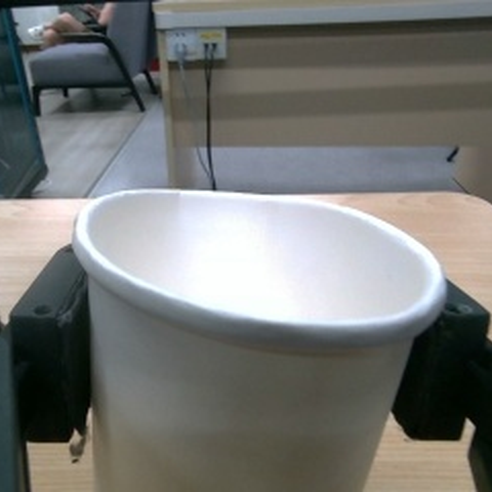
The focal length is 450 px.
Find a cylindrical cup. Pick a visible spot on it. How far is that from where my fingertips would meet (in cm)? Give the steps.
Where the fingertips would meet: at (226, 271), depth ≈ 11.2 cm
Cylindrical cup: at (267, 296), depth ≈ 11.7 cm
Ahead = object depth − fingertip depth = 11.7 − 11.2 = 0.5 cm
Right of the fingertips ≈ 1.1 cm
Down from the fingertips ≈ 0.7 cm
Distance = √(ahead² + right² + down²) = √(0.5² + 1.1² + 0.7²) = 1.4 cm
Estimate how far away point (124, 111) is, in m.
3.088
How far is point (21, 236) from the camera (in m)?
0.307
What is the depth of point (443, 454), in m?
0.155
